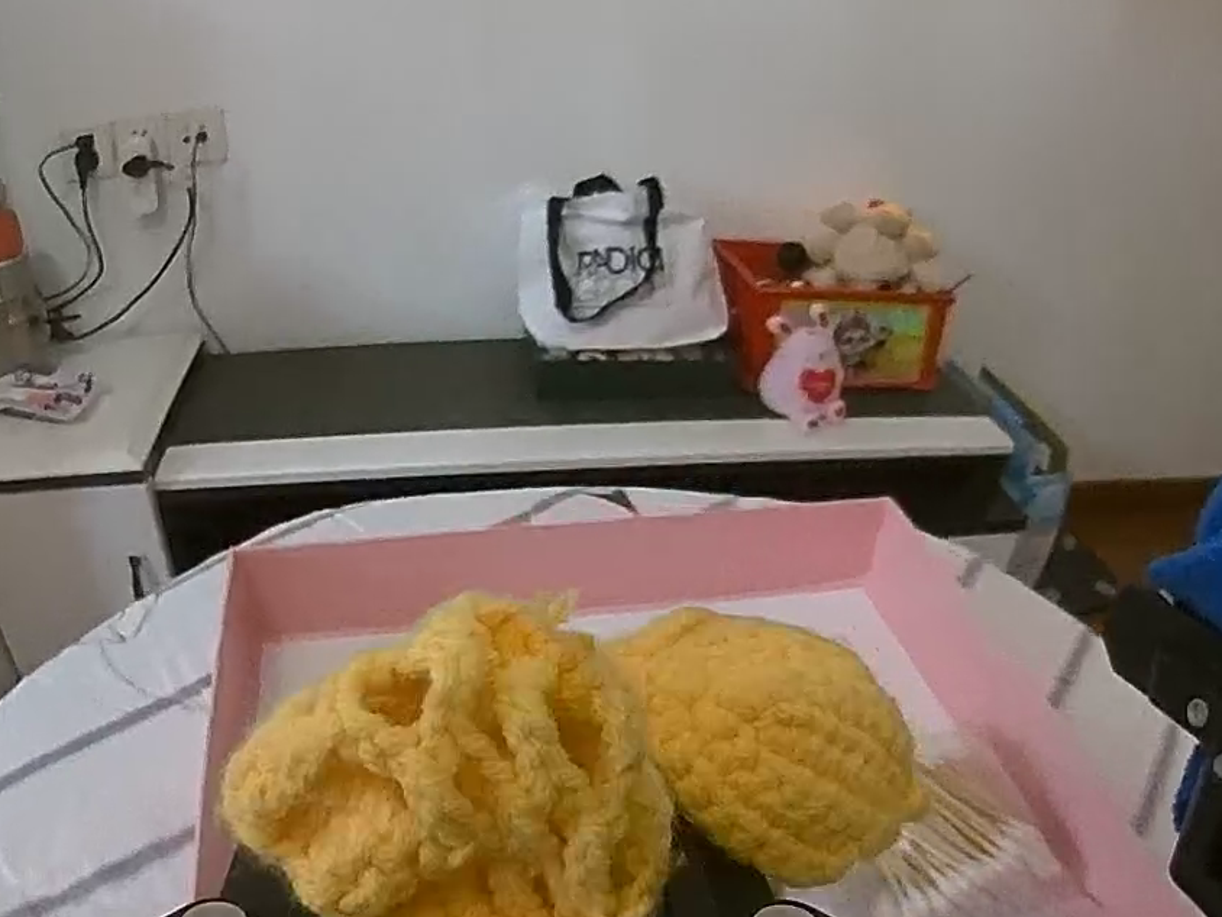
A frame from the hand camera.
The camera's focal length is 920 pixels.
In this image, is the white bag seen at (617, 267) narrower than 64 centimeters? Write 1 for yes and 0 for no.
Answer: 1
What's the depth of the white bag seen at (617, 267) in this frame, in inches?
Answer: That's 49.4 inches.
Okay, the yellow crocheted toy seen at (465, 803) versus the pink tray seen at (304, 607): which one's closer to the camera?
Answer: Going with the yellow crocheted toy.
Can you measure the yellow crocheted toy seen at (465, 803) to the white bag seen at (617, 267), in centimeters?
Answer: ~125.0 centimeters
